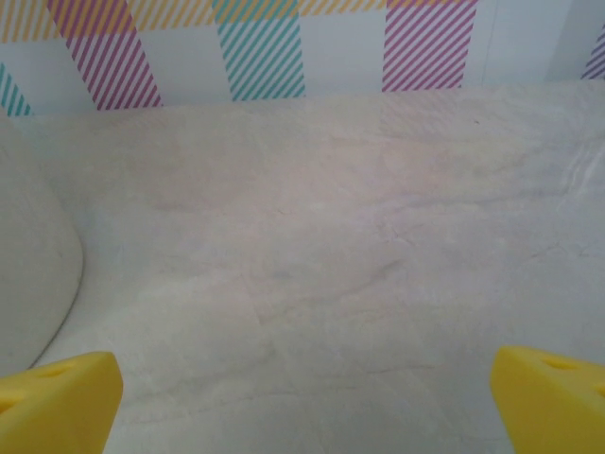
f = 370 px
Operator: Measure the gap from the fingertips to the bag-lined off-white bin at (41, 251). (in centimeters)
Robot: 19.0
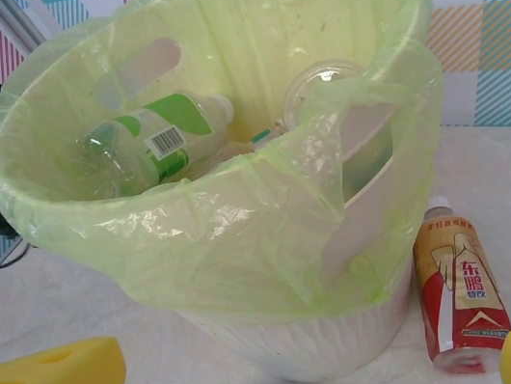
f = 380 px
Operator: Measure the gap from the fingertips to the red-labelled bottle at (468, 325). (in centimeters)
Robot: 26.3
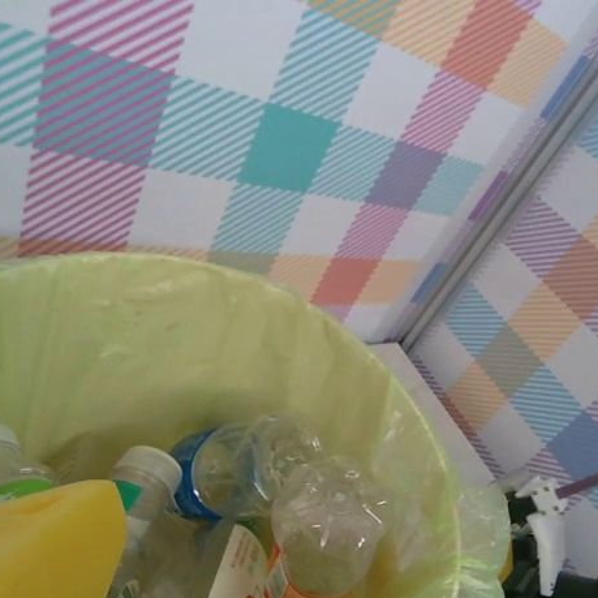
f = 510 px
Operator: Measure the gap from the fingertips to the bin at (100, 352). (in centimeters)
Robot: 28.4
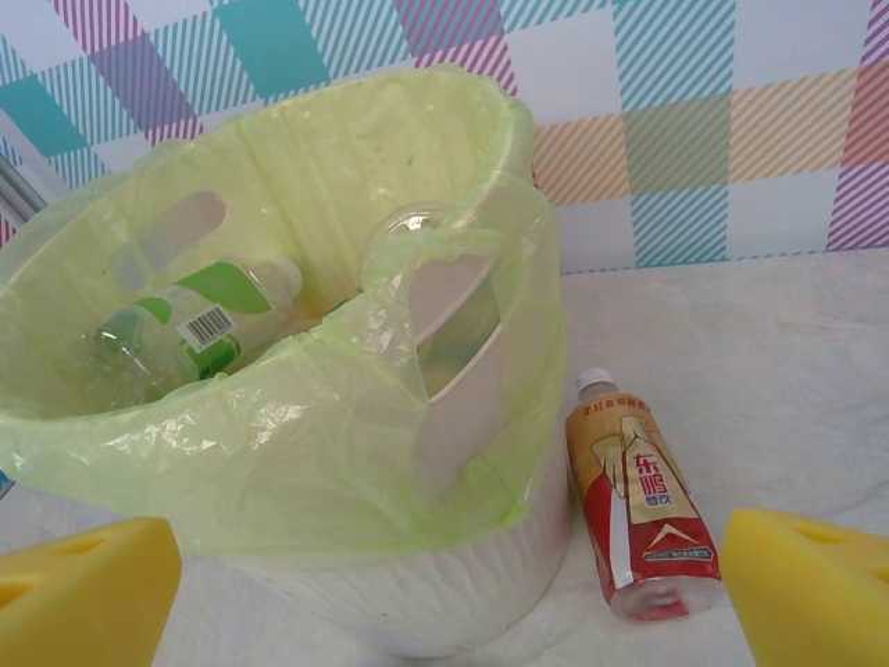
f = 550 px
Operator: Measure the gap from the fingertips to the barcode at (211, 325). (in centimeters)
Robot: 24.1
